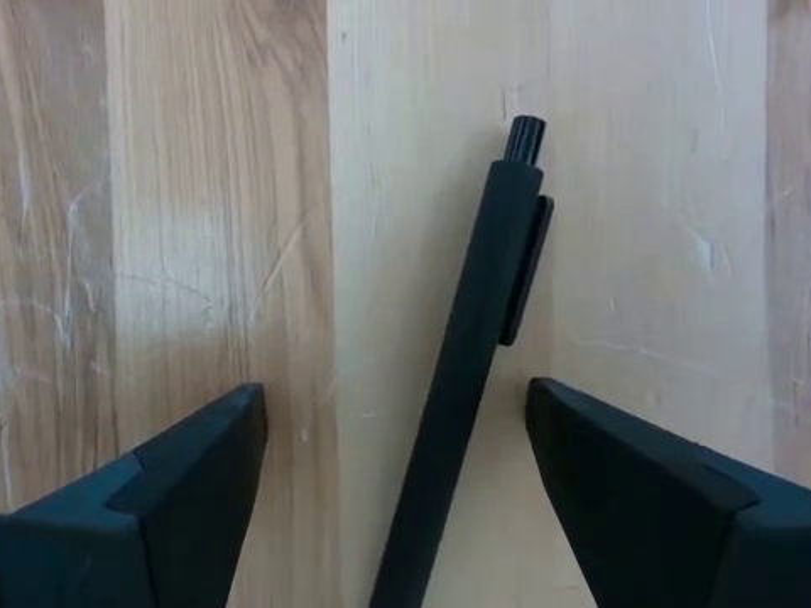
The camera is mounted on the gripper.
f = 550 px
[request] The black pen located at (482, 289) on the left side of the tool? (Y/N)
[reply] N
